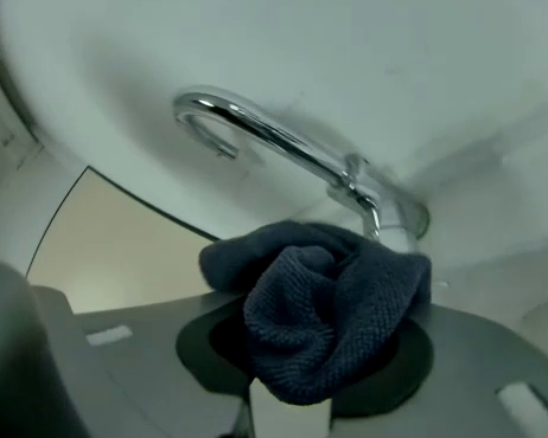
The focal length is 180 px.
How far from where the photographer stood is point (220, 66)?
0.475 feet

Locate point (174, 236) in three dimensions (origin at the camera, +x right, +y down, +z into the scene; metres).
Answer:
(-0.469, 0.089, 0.832)

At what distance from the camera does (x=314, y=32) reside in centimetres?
9.0

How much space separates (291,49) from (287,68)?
1.8cm

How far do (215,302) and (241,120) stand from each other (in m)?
0.11

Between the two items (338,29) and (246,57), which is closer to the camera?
(338,29)

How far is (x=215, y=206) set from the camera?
0.51 meters

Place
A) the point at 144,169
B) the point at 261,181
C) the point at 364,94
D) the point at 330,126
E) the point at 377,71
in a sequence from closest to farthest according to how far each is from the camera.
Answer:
the point at 377,71 → the point at 364,94 → the point at 330,126 → the point at 261,181 → the point at 144,169

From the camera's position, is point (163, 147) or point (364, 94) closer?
point (364, 94)

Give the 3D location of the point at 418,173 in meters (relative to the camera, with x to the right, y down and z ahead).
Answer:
(0.154, -0.046, 0.150)

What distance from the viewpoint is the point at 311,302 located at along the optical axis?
0.08 meters

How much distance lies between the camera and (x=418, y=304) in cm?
7.0

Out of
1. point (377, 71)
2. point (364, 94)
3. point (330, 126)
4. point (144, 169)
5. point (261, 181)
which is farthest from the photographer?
point (144, 169)

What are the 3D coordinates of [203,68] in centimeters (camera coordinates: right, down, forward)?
(-8.4, -15.6, 15.1)

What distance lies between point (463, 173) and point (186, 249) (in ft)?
3.11

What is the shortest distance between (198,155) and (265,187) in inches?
5.35

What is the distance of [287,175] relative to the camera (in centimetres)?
26.9

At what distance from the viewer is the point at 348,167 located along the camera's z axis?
13.2 centimetres

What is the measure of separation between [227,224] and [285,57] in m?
0.55

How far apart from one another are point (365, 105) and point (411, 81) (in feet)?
0.15

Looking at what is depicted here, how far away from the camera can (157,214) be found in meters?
0.84

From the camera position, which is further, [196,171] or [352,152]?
[196,171]

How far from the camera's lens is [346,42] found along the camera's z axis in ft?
0.29
